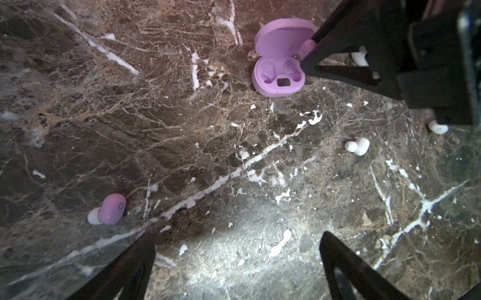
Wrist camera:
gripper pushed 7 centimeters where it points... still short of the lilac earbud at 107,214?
Nope.

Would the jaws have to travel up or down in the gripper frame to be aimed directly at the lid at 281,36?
Up.

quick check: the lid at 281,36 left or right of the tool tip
Right.

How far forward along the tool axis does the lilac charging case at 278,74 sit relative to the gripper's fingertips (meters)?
0.128 meters.

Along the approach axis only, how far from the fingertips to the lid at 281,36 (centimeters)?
11.9 centimeters.

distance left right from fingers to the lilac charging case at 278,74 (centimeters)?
Right: 4.7 centimeters.

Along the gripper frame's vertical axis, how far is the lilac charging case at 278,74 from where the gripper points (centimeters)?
Up: 7.0 centimeters.

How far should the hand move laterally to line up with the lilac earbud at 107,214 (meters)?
Left: 0.095 meters.

